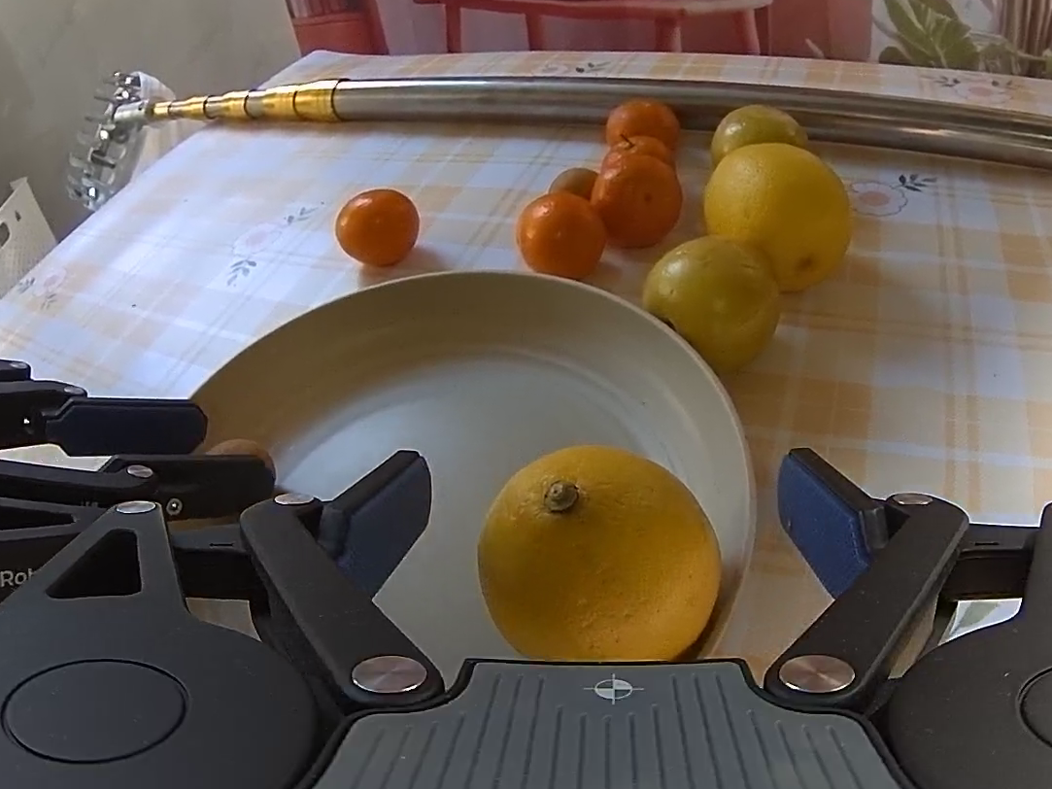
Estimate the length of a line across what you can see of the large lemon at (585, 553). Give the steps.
Real size ≈ 4.5 cm
Edges: (478, 553), (719, 553)
Size in the image = 719 - 478 = 241 px
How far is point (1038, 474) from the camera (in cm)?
19.9
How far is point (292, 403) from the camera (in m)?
0.252
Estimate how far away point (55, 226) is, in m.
1.185
